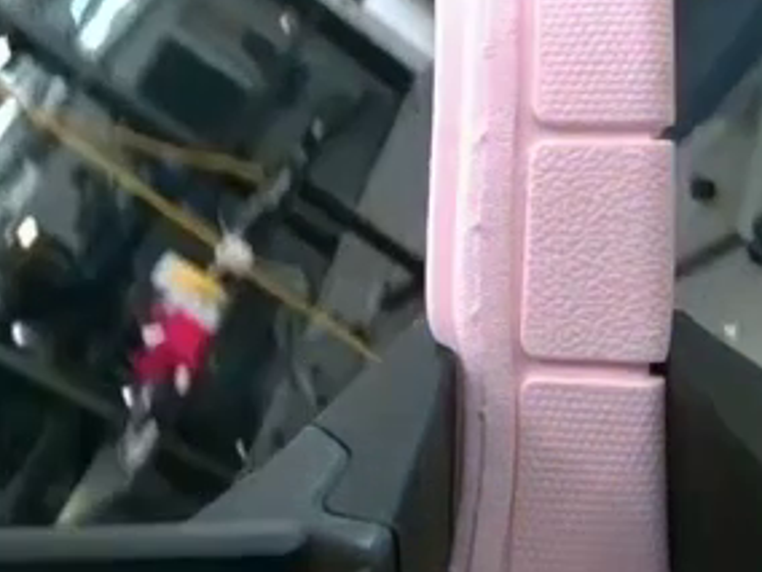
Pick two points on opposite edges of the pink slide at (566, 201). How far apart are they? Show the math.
Actual size ≈ 2.6 cm
Endpoints: (433, 201), (672, 201)
Size in the image = 672 - 433 = 239 px
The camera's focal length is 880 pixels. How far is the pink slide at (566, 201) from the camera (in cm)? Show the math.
Depth = focal length * actual size / size in the image = 880 * 2.6 / 239 = 9.6 cm
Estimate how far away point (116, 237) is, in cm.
385.2
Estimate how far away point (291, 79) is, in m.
4.370
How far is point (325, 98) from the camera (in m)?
4.425
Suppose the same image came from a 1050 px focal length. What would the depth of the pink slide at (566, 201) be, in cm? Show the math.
Depth = focal length * actual size / size in the image = 1050 * 2.6 / 239 = 11.4 cm
